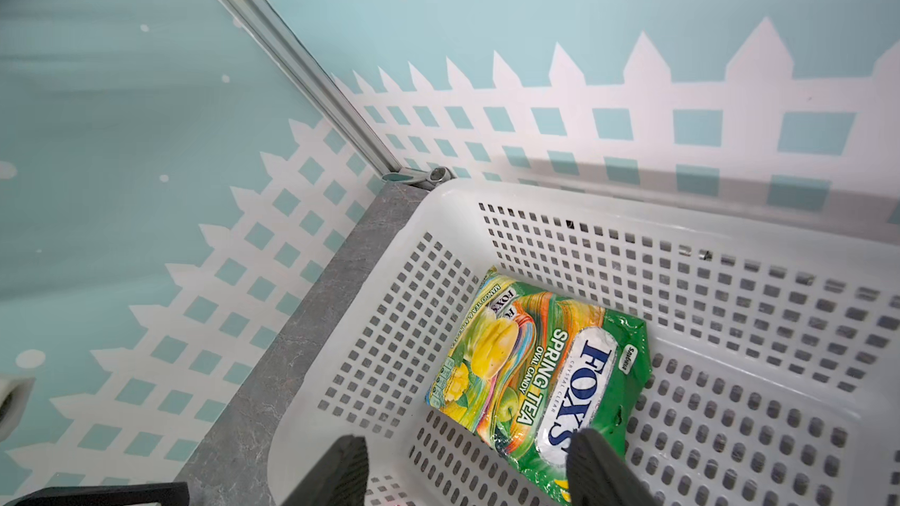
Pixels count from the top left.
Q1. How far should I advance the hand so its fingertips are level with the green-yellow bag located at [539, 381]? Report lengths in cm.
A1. Estimated 14.6 cm.

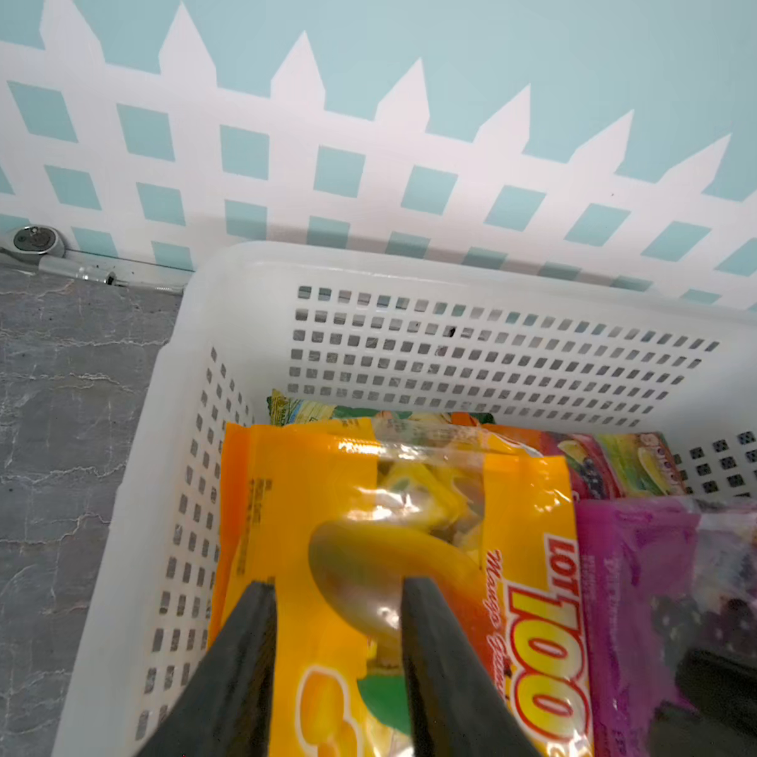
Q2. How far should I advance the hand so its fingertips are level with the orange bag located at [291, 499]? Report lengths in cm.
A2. Estimated 6.9 cm.

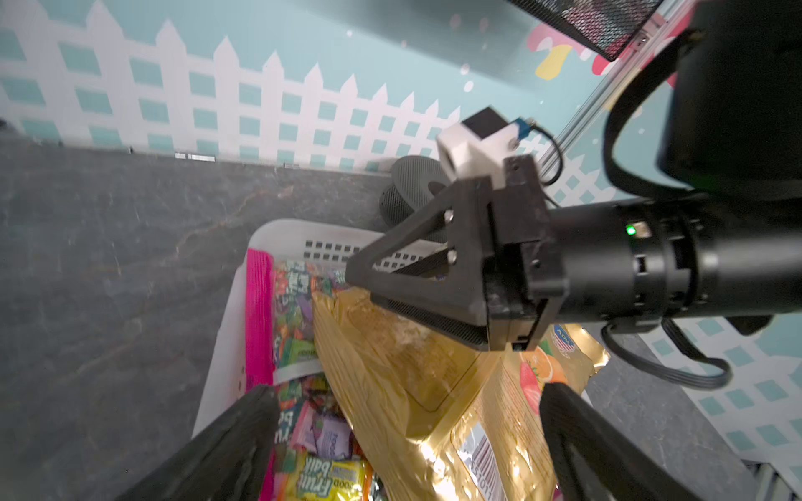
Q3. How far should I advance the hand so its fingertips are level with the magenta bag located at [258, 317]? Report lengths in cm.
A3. Estimated 10.4 cm.

